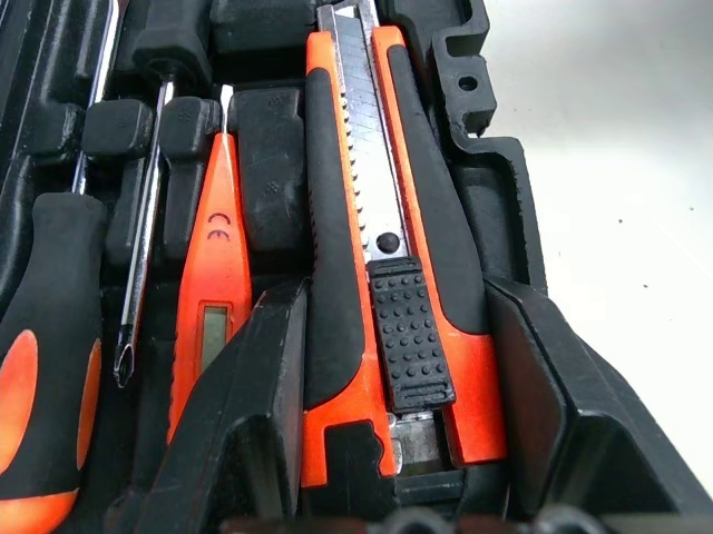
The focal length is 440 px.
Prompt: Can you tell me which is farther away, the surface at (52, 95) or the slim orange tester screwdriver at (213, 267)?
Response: the surface at (52, 95)

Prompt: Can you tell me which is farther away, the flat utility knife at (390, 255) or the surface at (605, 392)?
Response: the flat utility knife at (390, 255)

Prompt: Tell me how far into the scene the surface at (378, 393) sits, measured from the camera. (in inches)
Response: ~3.3 in

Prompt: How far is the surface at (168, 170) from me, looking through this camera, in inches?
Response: ~4.9 in

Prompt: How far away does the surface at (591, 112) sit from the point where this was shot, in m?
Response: ~0.146 m

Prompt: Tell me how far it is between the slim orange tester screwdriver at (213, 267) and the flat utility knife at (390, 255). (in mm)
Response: ~42 mm

